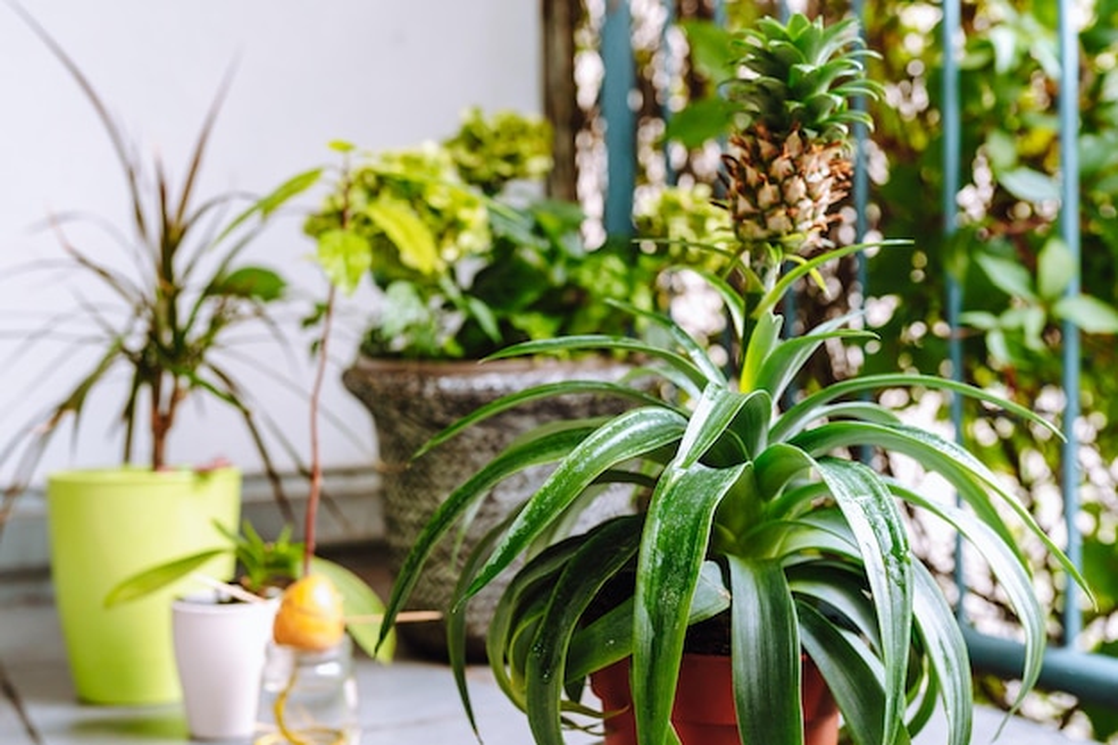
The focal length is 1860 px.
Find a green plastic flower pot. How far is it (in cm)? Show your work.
Pixel: (118, 551)
Opposite edges: (99, 703), (152, 472)
Span in the image = √((152 − 99)² + (703 − 472)²) = 237 px
Real span ≈ 18.1 cm
Depth = focal length × real span / span in the image = 1860 × 18.1 / 237 = 142.1 cm
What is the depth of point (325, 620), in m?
1.27
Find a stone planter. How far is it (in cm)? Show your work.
Pixel: (458, 460)
Opposite edges: (411, 642), (486, 363)
Span in the image = √((486 − 411)² + (642 − 363)²) = 289 px
Real span ≈ 23.0 cm
Depth = focal length × real span / span in the image = 1860 × 23.0 / 289 = 148.0 cm
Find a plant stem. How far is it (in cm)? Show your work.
Pixel: (315, 429)
Opposite edges: (304, 572), (333, 283)
Span in the image = √((333 − 304)² + (572 − 283)²) = 290 px
Real span ≈ 20.9 cm
Depth = focal length × real span / span in the image = 1860 × 20.9 / 290 = 134.0 cm
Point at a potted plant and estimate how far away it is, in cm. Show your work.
Pixel: (461, 313)
Opposite edges: (440, 651), (472, 109)
Span in the image = √((472 − 440)² + (651 − 109)²) = 543 px
Real span ≈ 44.5 cm
Depth = focal length × real span / span in the image = 1860 × 44.5 / 543 = 152.4 cm
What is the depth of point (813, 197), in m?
1.07
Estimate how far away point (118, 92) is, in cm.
178.4
